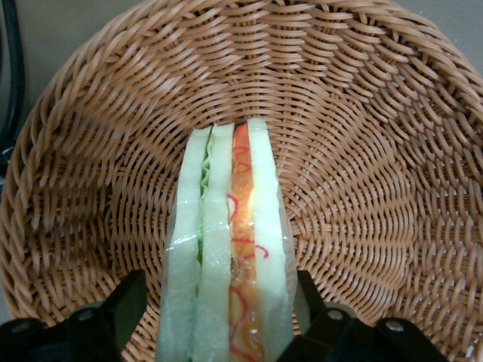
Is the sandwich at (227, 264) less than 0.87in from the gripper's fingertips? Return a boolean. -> false
